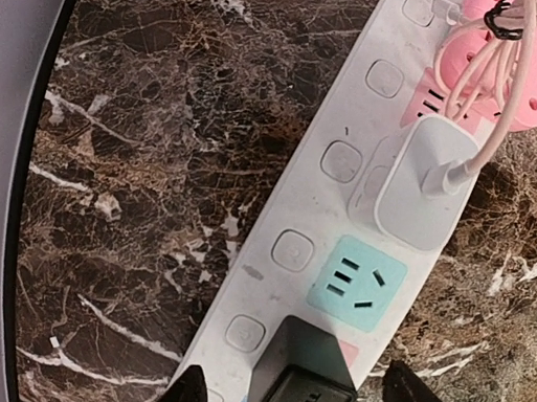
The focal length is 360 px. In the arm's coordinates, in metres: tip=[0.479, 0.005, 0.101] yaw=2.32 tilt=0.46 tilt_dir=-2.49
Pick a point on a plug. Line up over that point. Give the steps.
Plug: at (297, 384)
Spot straight below the gripper: (295, 372)
Gap right in the picture ≈ 0.000 m
Gap up in the picture ≈ -0.004 m
Picture right, in the arm's axes = (cos(yaw), sin(yaw)) = (cos(2.32), sin(2.32)) = (-0.681, 0.732)
Picture up, in the arm's axes = (-sin(yaw), cos(yaw)) = (-0.732, -0.681)
Move = gap right × picture right + gap up × picture up = 0.000 × (-0.681, 0.732) + (-0.004) × (-0.732, -0.681) = (0.003, 0.003) m
New position = tip + move = (0.479, 0.005) + (0.003, 0.003) = (0.482, 0.008) m
Length of the move = √(0.003² + 0.003²) = 0.004 m
Lined up already (within 0.02 m)? 0.004 < 0.02, so yes
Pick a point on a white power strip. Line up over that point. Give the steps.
White power strip: at (313, 201)
Spot straight below the gripper: (295, 372)
Gap right in the picture ≈ 0.009 m
Gap up in the picture ≈ 0.051 m
Picture right, in the arm's axes = (cos(yaw), sin(yaw)) = (cos(2.32), sin(2.32)) = (-0.681, 0.732)
Picture up, in the arm's axes = (-sin(yaw), cos(yaw)) = (-0.732, -0.681)
Move = gap right × picture right + gap up × picture up = 0.009 × (-0.681, 0.732) + 0.051 × (-0.732, -0.681) = (-0.043, -0.028) m
New position = tip + move = (0.479, 0.005) + (-0.043, -0.028) = (0.436, -0.023) m
Length of the move = √((-0.043)² + (-0.028)²) = 0.051 m
Lined up already (within 0.02 m)? 0.051 ≥ 0.02, so no
